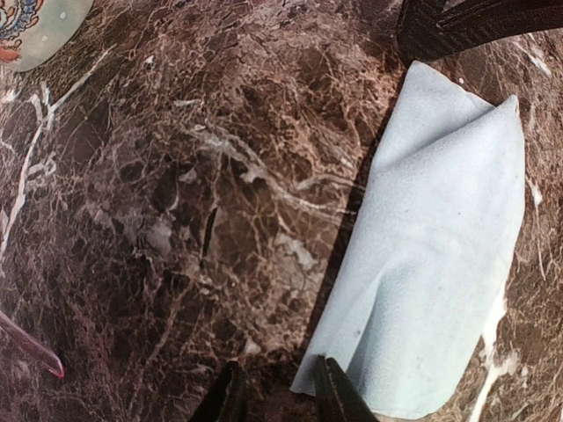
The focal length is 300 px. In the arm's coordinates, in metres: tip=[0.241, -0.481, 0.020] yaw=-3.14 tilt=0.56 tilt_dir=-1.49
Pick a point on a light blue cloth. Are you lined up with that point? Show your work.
Light blue cloth: at (440, 255)
Spot straight below the gripper: (281, 367)
Error right in the image ≈ 0.057 m
Error up in the image ≈ 0.038 m
Image right, in the arm's axes = (cos(yaw), sin(yaw)) = (cos(-3.14), sin(-3.14)) = (-1.000, -0.002)
Image up, in the arm's axes = (-sin(yaw), cos(yaw)) = (0.002, -1.000)
Move = error right × image right + error up × image up = 0.057 × (-1.000, -0.002) + 0.038 × (0.002, -1.000) = (-0.057, -0.038) m
Target = tip + move = (0.241, -0.481) + (-0.057, -0.038) = (0.184, -0.519) m
Length of the move = √((-0.057)² + (-0.038)²) = 0.069 m
Lined up (within 0.02 m)? 0.069 ≥ 0.02, so no
